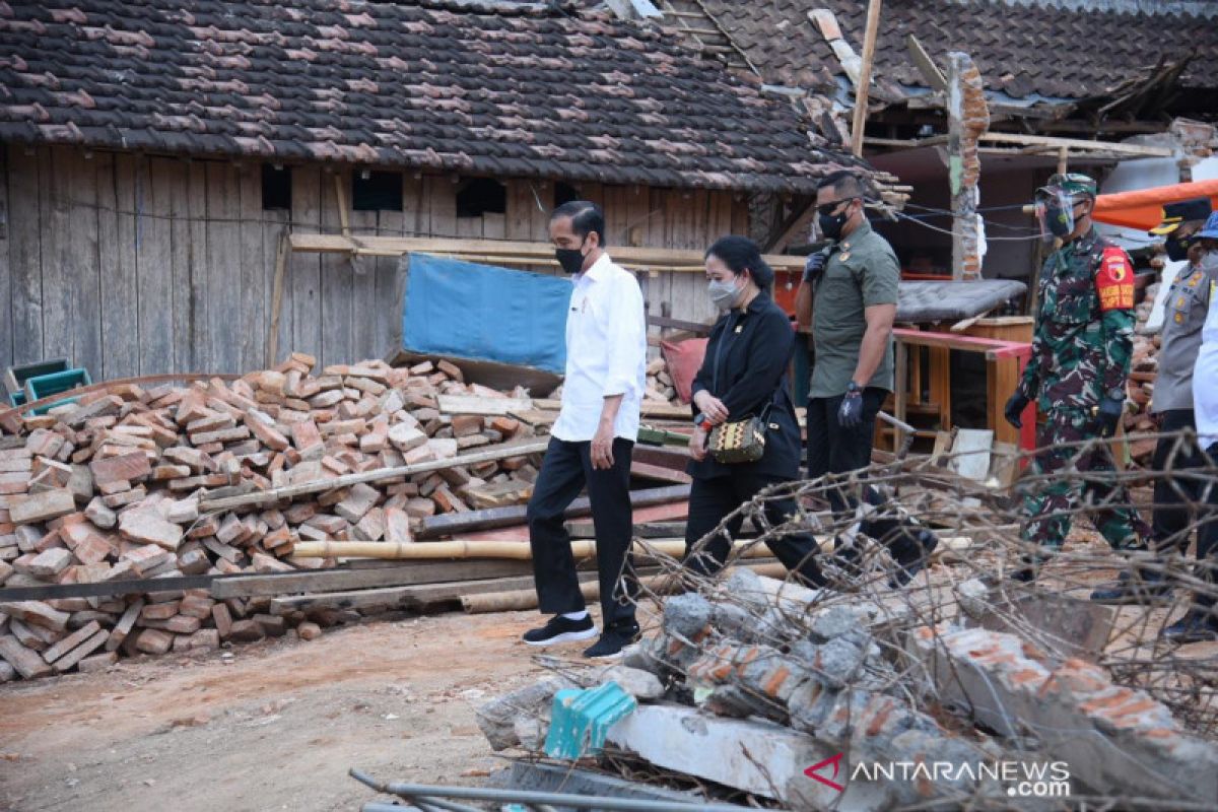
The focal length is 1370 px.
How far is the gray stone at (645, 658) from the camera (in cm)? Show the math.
Opposite edges: (620, 664), (664, 664)
Physical size ~ 14.1 cm
Apparent size = 664 - 620 = 44 px
Depth = focal length * physical size / apparent size = 1370 * 14.1 / 44 = 439.0 cm
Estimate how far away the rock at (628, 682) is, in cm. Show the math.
Opposite edges: (605, 668), (664, 695)
Physical size ~ 20.0 cm
Apparent size = sqrt((664 - 605)**2 + (695 - 668)**2) = 65 px
Depth = focal length * physical size / apparent size = 1370 * 20.0 / 65 = 421.5 cm
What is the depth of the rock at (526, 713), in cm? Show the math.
Opposite edges: (489, 746), (566, 683)
Physical size ~ 32.0 cm
Apparent size = sqrt((566 - 489)**2 + (746 - 683)**2) = 99 px
Depth = focal length * physical size / apparent size = 1370 * 32.0 / 99 = 442.8 cm
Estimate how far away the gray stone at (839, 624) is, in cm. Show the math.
Opposite edges: (809, 629), (869, 629)
Physical size ~ 17.1 cm
Apparent size = 869 - 809 = 60 px
Depth = focal length * physical size / apparent size = 1370 * 17.1 / 60 = 390.5 cm
